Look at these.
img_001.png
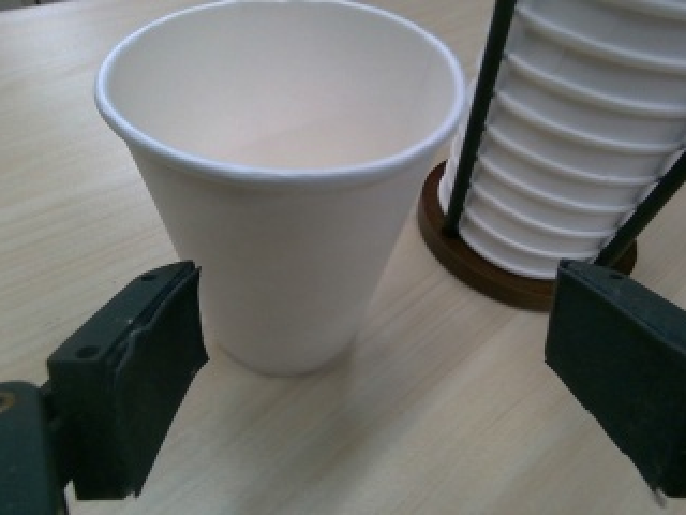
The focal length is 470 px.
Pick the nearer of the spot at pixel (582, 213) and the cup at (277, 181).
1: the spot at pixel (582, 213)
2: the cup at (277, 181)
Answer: 2
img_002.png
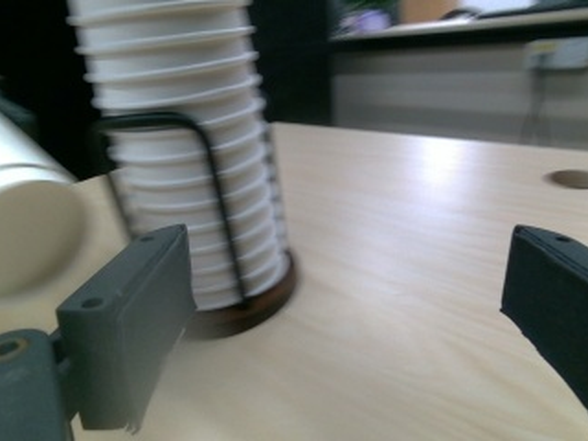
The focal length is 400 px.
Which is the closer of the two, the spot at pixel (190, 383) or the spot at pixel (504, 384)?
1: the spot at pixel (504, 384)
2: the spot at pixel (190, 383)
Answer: 1
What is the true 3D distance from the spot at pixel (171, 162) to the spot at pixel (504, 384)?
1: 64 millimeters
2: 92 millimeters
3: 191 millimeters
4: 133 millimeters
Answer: 3
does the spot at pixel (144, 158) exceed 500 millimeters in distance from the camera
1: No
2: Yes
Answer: 1
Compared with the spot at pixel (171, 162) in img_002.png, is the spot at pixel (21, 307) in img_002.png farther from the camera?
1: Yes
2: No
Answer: 1
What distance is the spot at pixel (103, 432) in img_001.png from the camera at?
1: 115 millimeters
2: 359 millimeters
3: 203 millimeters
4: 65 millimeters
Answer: 4
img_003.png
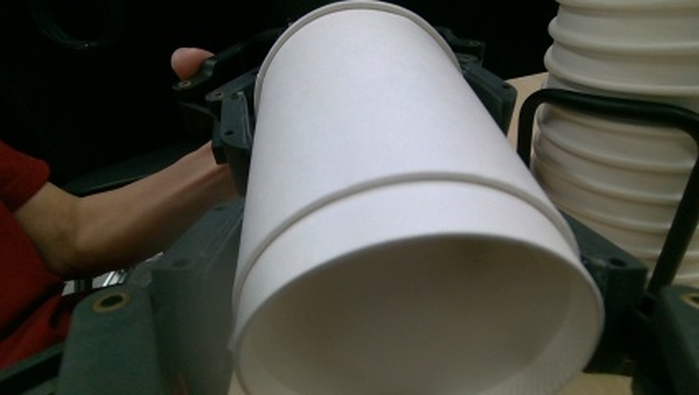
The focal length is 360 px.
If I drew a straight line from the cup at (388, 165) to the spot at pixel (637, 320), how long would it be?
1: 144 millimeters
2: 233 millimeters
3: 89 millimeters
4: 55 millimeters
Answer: 4
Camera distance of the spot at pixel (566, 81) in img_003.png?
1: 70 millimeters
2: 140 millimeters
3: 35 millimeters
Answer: 2
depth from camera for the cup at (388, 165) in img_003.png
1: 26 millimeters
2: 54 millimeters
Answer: 2
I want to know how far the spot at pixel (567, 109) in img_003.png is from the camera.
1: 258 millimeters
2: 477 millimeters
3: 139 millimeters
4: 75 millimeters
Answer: 3
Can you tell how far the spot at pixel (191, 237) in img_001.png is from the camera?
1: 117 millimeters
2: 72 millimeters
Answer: 1
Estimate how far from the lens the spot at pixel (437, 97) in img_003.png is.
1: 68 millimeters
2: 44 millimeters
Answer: 1
